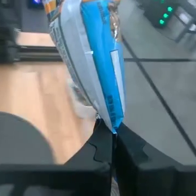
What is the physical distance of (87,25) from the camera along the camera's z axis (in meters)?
0.080

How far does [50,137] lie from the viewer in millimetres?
530

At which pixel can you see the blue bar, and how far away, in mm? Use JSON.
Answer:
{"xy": [101, 60], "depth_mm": 83}

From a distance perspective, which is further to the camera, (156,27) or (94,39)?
(156,27)

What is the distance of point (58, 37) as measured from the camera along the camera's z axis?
9.0 cm

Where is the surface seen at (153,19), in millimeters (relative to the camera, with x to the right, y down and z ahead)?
(1031, -1450, 3262)

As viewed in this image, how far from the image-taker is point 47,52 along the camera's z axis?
0.728 meters

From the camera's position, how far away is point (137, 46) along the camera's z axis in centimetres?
265.3

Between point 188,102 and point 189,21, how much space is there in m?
1.557

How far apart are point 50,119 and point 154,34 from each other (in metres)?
3.013

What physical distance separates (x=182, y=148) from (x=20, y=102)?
65.85 inches

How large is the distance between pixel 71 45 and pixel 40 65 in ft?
2.146

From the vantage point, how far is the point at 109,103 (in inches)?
3.43

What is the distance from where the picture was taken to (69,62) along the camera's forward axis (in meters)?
0.090

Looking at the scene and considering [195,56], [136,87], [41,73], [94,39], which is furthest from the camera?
[195,56]

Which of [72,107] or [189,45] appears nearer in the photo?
[72,107]

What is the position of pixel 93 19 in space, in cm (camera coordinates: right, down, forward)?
(-0.2, -3.6, 8.0)

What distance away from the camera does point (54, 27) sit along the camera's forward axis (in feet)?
0.300
